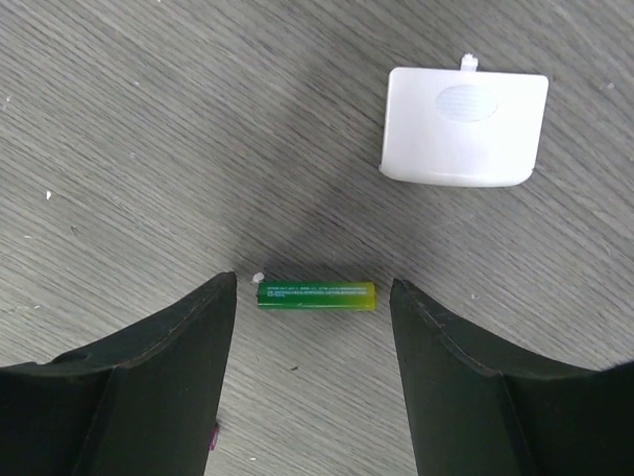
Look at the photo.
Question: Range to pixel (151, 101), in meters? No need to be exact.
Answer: 0.13 meters.

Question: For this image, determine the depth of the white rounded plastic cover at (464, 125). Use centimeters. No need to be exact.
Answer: 13 centimeters.

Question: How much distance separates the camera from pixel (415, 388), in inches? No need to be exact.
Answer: 4 inches.

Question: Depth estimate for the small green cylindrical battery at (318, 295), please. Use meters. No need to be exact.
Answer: 0.15 meters.

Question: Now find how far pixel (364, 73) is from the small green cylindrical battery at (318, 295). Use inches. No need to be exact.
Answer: 3 inches.

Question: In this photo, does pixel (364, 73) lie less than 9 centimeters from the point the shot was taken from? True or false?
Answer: False.

